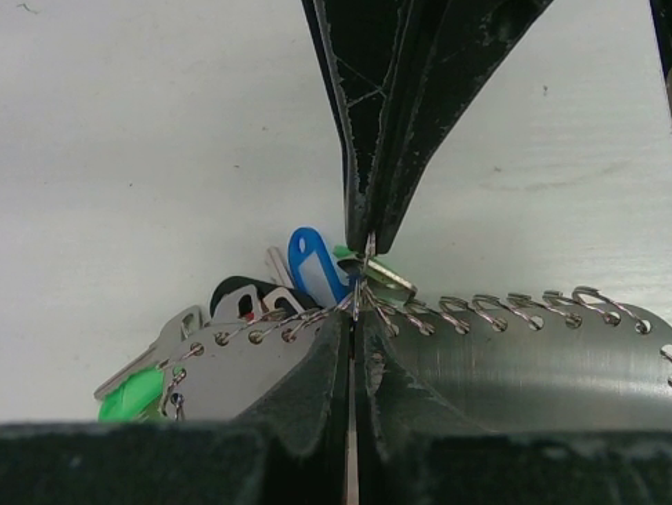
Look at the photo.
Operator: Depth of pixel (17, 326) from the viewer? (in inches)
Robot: 9.1
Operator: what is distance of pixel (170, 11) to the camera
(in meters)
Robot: 0.273
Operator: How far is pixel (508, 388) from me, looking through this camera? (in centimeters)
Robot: 14.2
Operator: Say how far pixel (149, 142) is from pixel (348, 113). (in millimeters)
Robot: 166
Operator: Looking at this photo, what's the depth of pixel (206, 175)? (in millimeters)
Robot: 234
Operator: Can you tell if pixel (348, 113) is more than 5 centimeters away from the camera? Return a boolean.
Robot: true
